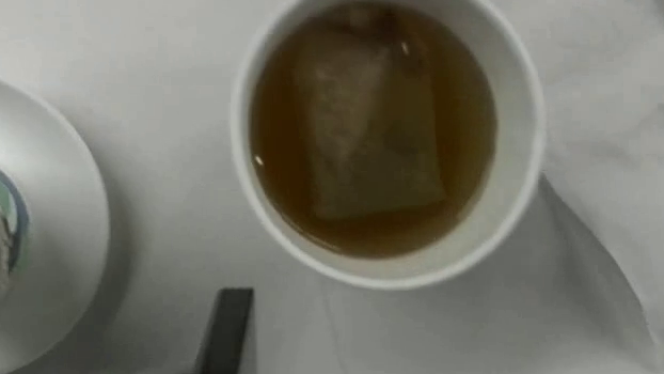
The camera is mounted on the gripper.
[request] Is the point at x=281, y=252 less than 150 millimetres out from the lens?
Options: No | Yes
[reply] No
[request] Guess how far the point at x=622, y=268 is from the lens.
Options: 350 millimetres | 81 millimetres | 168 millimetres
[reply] 350 millimetres
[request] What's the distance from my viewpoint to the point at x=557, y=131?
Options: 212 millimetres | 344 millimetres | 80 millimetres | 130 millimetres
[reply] 344 millimetres
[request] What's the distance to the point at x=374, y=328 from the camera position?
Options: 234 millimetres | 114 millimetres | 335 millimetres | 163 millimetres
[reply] 335 millimetres
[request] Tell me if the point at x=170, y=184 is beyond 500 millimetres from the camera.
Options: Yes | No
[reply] No
